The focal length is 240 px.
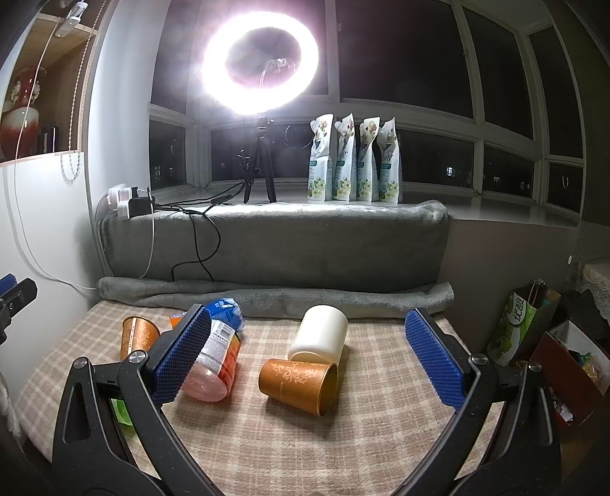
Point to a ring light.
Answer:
(259, 61)

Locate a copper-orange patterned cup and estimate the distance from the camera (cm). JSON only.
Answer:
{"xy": [298, 385], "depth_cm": 22.6}

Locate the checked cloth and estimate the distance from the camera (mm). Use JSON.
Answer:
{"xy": [342, 439], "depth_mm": 196}

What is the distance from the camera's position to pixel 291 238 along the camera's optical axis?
436 millimetres

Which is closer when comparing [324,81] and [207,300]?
[207,300]

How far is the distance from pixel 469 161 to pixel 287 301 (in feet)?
4.38

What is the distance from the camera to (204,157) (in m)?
1.12

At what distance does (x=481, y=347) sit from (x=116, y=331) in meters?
0.97

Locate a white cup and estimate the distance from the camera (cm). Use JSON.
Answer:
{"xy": [320, 337], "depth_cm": 29.3}

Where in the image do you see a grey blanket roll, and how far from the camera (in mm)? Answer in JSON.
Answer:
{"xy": [267, 297], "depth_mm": 432}

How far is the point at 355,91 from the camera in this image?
101.1cm

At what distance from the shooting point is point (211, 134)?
1111mm

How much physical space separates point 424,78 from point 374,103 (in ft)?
1.24

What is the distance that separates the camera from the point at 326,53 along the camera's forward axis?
0.92 meters

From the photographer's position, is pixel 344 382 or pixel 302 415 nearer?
pixel 302 415

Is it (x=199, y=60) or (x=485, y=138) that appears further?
(x=485, y=138)

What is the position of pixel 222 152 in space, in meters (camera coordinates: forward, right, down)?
(1.154, -0.452, -0.486)

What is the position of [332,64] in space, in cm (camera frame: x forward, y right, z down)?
(94.8, 13.2, -90.4)

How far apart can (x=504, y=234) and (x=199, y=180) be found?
1298 millimetres

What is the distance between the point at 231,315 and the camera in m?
0.36

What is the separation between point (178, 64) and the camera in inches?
31.45

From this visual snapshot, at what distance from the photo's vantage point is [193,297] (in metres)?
0.44
